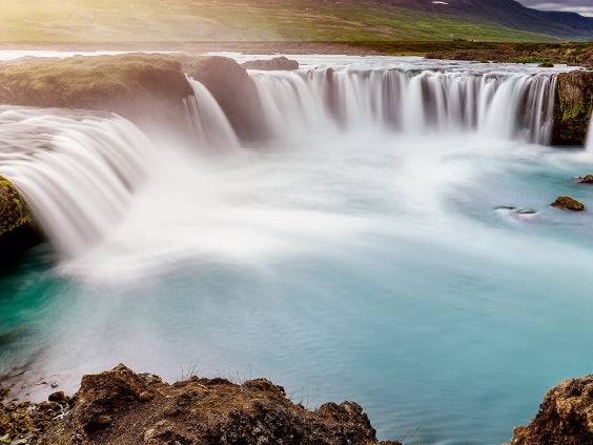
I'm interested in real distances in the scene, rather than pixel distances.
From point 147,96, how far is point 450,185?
1508cm

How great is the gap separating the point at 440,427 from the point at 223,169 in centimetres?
1815

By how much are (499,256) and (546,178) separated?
10.1 meters

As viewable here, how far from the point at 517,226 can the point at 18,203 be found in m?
15.1

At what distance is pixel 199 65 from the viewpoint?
96.8ft

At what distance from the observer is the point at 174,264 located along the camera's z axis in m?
13.7

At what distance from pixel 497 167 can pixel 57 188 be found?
19.8 m

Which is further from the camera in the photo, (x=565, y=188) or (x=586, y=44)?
(x=586, y=44)

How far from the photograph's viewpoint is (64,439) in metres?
4.39

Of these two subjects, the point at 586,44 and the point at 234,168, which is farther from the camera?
the point at 586,44

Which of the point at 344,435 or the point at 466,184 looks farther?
the point at 466,184

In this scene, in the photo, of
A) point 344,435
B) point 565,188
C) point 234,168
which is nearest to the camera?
point 344,435

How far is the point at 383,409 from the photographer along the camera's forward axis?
8.40m

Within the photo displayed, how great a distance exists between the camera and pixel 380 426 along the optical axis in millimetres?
7952

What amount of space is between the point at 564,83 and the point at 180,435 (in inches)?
1200

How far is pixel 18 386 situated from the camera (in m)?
8.53

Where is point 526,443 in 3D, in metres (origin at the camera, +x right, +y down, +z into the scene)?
(1.89, 1.81, 3.98)

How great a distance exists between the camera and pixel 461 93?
108 feet

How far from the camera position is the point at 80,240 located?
47.3 feet

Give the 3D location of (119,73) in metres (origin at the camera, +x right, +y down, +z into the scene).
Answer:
(-8.42, -7.21, 24.29)

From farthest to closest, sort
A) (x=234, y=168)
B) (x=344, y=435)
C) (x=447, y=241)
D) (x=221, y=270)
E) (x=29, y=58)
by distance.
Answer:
(x=29, y=58) → (x=234, y=168) → (x=447, y=241) → (x=221, y=270) → (x=344, y=435)

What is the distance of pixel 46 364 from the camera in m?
9.30

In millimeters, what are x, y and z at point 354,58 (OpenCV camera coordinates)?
(8099, -22642, 66370)
